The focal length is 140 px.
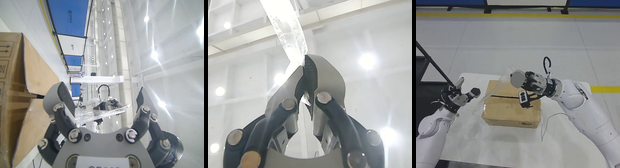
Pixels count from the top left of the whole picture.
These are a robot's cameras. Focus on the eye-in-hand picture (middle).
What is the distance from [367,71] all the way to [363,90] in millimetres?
424

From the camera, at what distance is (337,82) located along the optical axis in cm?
9.9

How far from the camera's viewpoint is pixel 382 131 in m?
2.979

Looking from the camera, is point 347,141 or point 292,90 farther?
point 292,90

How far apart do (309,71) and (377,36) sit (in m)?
3.550

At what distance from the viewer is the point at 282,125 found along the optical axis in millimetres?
80

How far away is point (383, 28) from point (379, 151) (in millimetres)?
3703

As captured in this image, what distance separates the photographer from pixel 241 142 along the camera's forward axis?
0.075 metres

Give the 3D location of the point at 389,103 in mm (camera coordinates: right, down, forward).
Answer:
(1605, 421, 2976)

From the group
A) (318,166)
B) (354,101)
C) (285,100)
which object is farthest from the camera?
(354,101)

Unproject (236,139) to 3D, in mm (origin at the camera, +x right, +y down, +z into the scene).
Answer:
(-37, 28, 75)

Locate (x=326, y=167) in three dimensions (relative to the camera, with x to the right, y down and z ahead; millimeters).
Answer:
(6, 34, 64)

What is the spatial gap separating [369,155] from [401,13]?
400.2cm

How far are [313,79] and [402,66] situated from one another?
3.509m

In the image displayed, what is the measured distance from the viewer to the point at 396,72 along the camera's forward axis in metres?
2.976

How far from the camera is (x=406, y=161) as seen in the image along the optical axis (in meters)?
2.891

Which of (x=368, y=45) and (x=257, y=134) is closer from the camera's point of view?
(x=257, y=134)

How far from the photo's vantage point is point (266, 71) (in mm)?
3752

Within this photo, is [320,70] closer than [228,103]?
Yes

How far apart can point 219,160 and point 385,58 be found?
4912mm

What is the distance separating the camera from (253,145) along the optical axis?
0.223 ft

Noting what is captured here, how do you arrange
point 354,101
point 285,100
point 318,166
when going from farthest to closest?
point 354,101 > point 285,100 > point 318,166

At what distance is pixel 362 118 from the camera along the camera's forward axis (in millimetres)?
3077
